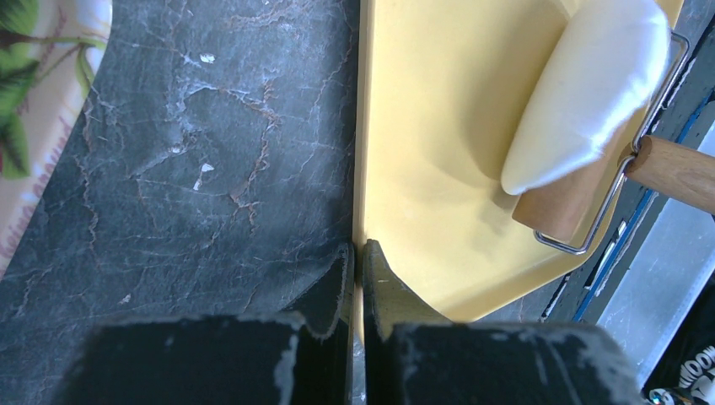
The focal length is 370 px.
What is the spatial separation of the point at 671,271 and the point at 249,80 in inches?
22.54

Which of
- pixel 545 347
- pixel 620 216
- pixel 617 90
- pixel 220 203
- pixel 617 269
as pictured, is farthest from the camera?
pixel 617 269

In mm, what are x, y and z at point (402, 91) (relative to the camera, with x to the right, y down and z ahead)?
(15, -43, 140)

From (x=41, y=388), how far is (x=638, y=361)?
701 millimetres

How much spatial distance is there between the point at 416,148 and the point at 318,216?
0.051m

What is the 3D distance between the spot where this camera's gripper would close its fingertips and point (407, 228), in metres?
0.029

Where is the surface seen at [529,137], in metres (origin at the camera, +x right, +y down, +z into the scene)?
(0.078, -0.031, 0.170)

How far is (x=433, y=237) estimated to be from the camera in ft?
0.590

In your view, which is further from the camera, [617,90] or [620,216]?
[620,216]

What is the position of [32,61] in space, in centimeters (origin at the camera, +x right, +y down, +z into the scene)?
(-7.2, -3.1, 7.9)

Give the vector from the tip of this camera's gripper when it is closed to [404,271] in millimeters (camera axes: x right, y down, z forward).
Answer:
(22, 14, 26)

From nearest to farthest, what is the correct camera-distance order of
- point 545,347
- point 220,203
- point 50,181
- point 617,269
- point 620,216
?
point 545,347 → point 50,181 → point 220,203 → point 620,216 → point 617,269

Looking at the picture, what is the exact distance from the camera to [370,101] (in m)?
0.129

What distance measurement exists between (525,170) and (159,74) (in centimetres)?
15.2

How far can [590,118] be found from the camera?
0.504ft

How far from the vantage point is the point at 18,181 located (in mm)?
76

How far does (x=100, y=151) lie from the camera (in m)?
0.094

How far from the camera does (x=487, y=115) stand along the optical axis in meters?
0.172

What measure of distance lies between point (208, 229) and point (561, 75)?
6.31 inches

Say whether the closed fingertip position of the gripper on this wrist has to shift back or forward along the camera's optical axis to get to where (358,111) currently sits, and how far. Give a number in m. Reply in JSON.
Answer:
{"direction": "back", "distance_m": 0.019}

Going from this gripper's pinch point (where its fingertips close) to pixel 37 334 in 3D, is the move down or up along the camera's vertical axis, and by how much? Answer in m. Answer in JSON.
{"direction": "down", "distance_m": 0.018}

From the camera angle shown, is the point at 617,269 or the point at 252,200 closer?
the point at 252,200

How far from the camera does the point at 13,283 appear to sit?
0.308ft

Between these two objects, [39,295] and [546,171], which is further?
[546,171]

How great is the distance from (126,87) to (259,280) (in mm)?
75

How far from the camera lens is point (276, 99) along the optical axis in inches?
4.52

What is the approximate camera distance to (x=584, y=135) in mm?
154
